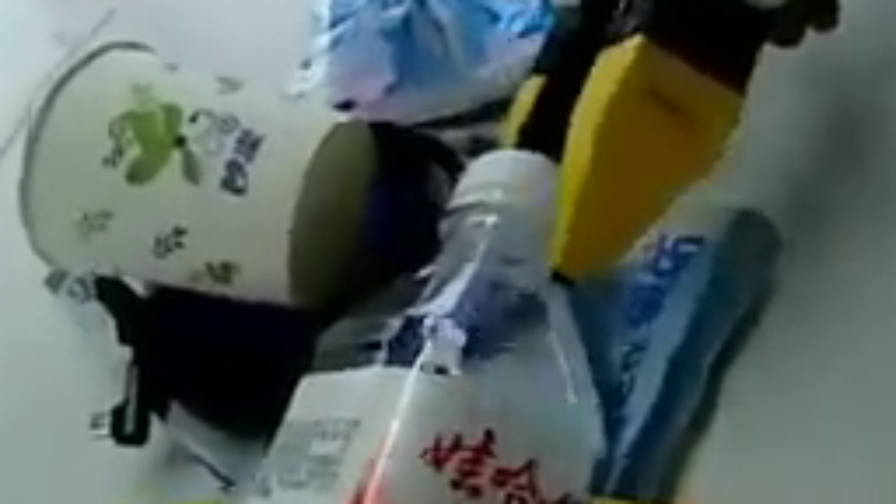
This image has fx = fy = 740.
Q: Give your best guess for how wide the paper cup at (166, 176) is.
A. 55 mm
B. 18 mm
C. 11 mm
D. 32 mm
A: A
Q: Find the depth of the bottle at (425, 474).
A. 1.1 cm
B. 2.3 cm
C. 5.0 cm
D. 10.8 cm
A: D
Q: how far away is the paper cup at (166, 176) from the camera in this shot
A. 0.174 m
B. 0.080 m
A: A
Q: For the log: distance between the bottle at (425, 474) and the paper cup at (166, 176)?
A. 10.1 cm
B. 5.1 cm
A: A
